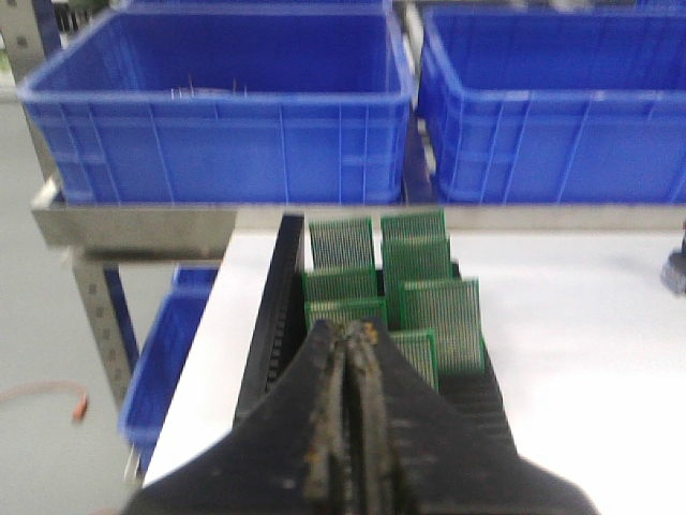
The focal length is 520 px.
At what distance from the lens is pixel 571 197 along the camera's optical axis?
0.646 m

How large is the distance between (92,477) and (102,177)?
0.886 metres

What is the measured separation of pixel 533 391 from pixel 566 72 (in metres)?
0.604

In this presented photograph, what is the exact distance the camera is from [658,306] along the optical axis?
0.533 meters

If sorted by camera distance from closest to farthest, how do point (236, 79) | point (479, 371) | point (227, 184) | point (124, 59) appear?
1. point (479, 371)
2. point (227, 184)
3. point (124, 59)
4. point (236, 79)

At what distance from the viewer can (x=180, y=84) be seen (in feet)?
2.845

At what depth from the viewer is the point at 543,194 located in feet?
2.113

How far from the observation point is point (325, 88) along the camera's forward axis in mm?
867

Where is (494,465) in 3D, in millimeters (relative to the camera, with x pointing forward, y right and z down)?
(64, 18, 28)

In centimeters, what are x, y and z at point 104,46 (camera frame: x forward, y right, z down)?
(73.3, -33.1, -25.8)

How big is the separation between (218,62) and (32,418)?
105.3 cm

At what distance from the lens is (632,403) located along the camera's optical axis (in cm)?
42.7

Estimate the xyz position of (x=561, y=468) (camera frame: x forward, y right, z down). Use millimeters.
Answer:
(377, 154, 167)

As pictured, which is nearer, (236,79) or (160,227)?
(160,227)

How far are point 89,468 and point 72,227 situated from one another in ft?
2.671

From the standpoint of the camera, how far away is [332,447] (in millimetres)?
78

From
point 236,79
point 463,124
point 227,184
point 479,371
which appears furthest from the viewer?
point 236,79

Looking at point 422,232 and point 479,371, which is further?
point 422,232

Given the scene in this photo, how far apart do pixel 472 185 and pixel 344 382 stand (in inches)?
21.83

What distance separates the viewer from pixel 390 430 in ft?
0.245

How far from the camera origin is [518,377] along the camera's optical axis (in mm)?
451

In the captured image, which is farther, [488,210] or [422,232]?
[488,210]

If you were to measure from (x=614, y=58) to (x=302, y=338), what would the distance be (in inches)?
28.30
